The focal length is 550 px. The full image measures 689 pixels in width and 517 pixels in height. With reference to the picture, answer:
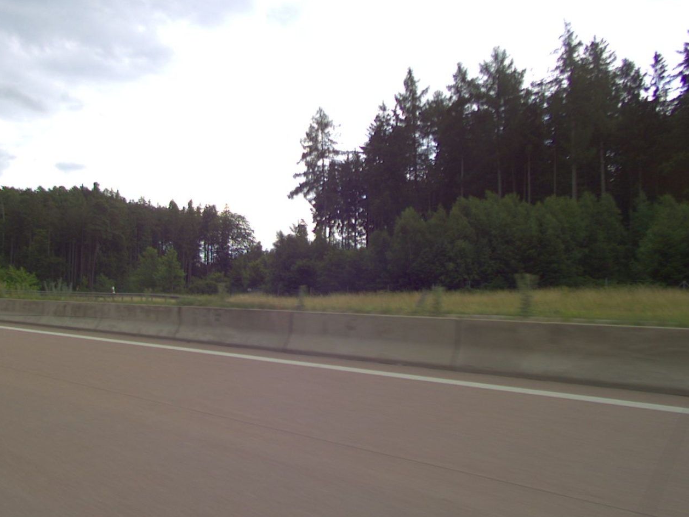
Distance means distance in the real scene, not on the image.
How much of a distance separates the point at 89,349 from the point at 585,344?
9424mm

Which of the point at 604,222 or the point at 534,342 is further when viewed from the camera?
the point at 604,222

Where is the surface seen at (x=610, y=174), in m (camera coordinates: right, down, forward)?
(35.67, -11.08, 80.50)

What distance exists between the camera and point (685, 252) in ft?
168

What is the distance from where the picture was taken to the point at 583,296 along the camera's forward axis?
4583 cm

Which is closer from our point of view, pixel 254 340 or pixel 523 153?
pixel 254 340

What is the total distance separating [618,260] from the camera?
58916 millimetres

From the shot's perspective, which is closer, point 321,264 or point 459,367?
point 459,367

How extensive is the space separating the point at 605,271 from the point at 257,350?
51.6 meters

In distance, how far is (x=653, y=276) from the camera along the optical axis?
169ft

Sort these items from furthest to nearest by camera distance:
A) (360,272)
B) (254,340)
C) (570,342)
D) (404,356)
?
(360,272)
(254,340)
(404,356)
(570,342)

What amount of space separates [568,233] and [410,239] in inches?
590

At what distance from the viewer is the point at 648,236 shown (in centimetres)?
5901

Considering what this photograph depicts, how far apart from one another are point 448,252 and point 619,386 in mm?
50284

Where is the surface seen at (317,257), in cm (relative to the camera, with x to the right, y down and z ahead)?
(-376, -6, 7312)

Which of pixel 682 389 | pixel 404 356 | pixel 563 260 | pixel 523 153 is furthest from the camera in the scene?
pixel 523 153

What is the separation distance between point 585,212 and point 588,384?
55.6 meters

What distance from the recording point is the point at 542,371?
8.32m

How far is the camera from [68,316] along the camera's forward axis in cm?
1582

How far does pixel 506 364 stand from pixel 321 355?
3364 millimetres

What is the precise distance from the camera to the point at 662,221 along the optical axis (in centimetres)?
5149

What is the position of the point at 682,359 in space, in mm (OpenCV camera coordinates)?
(4249, 1268, 7601)

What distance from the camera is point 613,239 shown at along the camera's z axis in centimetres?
5928
